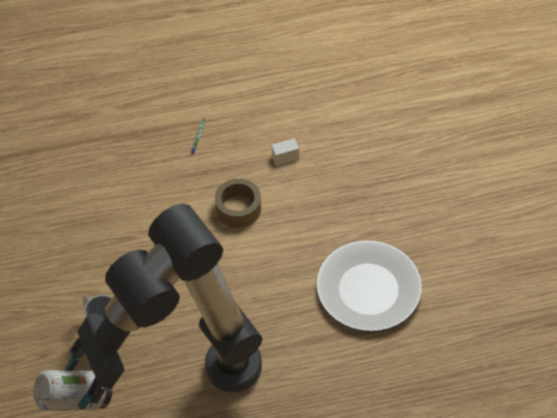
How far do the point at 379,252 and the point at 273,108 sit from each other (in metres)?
0.489

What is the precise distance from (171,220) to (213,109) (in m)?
0.931

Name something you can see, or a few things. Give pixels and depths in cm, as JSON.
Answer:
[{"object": "block", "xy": [285, 151], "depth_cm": 263.8}, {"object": "plate", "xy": [369, 285], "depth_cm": 247.7}]

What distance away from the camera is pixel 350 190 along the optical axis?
2628 millimetres

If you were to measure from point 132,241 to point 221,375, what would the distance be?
1.354 feet

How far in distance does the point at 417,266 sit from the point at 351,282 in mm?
154

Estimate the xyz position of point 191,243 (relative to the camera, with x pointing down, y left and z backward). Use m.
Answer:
(0.056, 0.141, -1.853)

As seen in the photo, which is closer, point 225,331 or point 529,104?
point 225,331

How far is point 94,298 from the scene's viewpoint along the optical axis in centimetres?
234.4

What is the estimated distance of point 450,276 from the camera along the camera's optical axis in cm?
249.1

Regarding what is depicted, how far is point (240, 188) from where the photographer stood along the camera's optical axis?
2.599 m

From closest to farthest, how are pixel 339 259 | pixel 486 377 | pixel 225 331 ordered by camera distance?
1. pixel 225 331
2. pixel 486 377
3. pixel 339 259

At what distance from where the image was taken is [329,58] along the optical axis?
9.388ft

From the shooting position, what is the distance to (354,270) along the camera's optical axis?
8.198 feet

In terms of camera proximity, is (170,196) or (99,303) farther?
(170,196)

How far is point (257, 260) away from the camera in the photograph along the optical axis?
2521mm

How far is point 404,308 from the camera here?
2430mm

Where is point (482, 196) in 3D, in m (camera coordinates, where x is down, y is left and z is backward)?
(-0.029, -0.470, -2.613)
